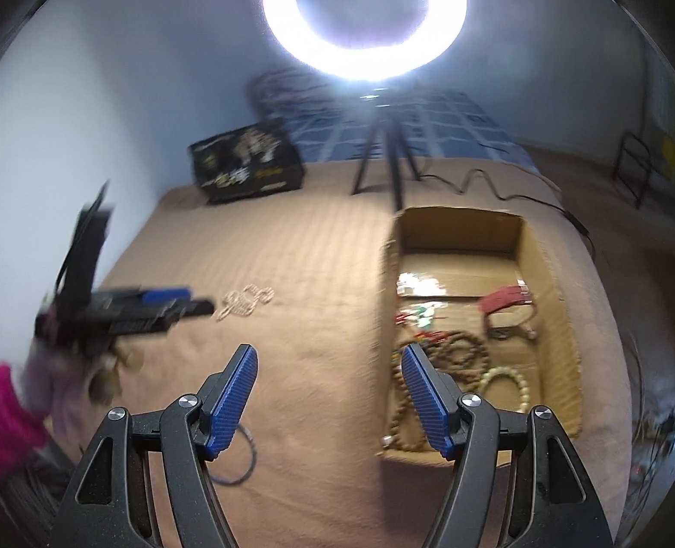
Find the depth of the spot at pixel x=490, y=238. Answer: 0.294 m
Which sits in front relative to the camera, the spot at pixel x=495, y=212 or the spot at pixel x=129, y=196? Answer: the spot at pixel x=495, y=212
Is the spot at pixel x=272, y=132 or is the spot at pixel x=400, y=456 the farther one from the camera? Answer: the spot at pixel x=272, y=132
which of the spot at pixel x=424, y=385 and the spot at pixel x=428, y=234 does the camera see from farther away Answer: the spot at pixel x=428, y=234
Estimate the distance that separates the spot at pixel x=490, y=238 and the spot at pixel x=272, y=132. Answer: 0.416 m
